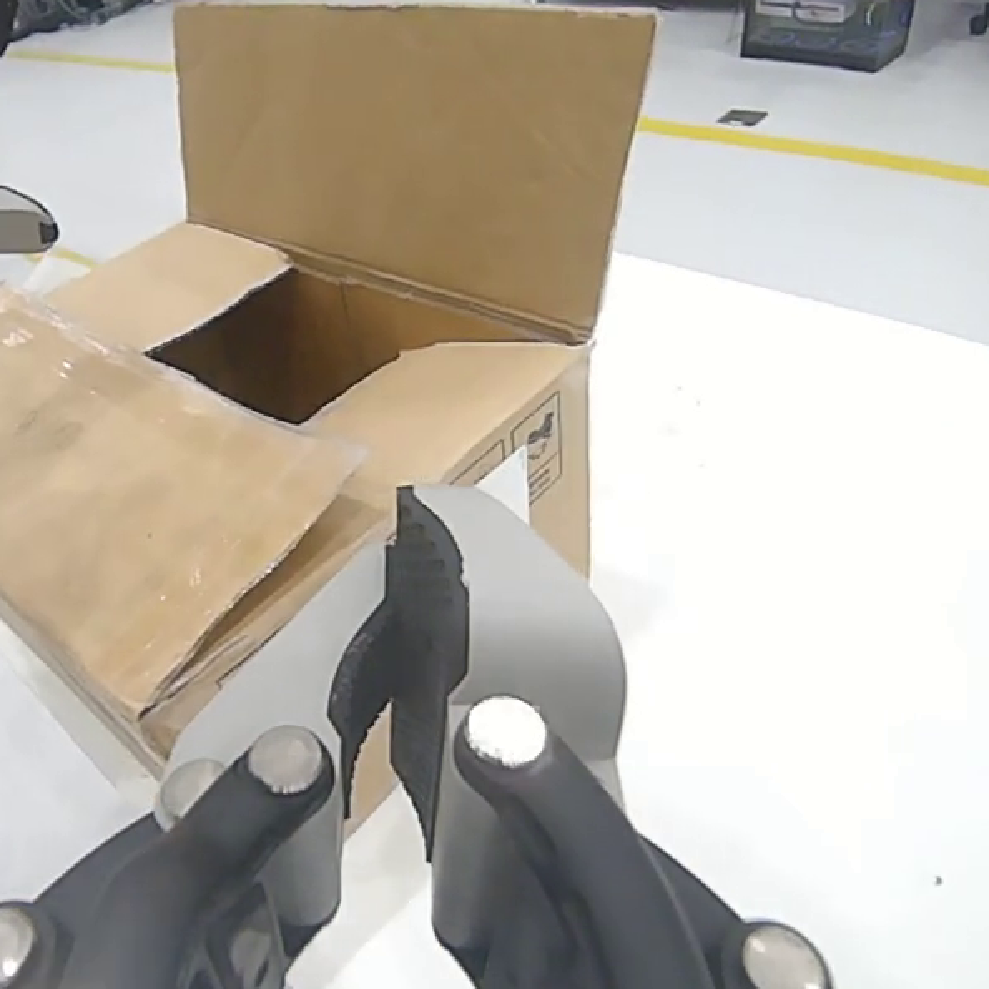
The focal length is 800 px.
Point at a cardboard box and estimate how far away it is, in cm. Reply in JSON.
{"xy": [150, 454], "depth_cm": 32.8}
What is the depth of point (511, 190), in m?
0.340
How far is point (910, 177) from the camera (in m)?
1.985
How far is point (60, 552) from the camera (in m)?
0.303
